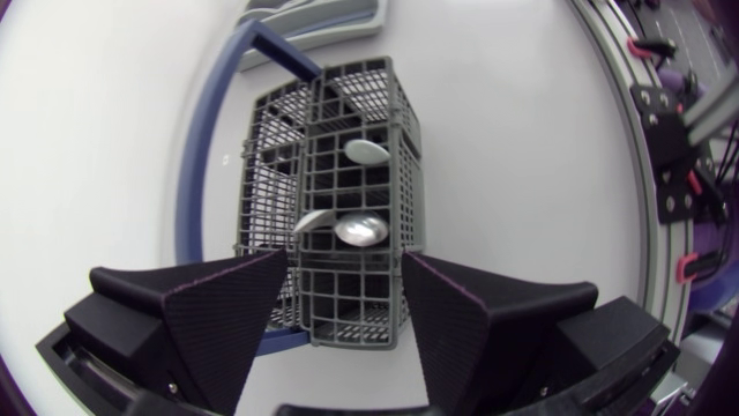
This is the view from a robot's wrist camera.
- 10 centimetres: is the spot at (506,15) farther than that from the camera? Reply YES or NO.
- YES
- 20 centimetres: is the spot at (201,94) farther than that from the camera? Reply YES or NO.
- NO
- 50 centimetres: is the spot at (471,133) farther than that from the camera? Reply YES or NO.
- NO
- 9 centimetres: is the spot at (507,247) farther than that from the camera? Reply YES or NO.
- YES
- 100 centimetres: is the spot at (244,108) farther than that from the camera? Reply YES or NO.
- NO
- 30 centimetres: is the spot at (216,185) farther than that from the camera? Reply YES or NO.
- YES
